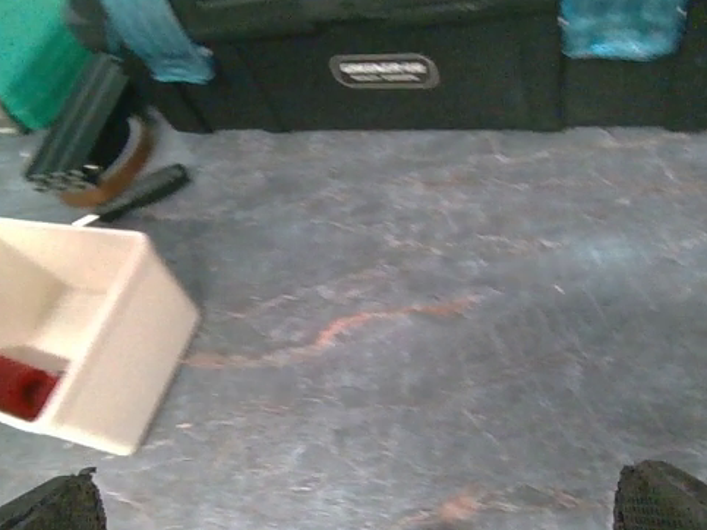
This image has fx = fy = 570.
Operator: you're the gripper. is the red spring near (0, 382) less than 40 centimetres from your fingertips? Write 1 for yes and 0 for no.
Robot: 1
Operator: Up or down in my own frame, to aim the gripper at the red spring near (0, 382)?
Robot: down
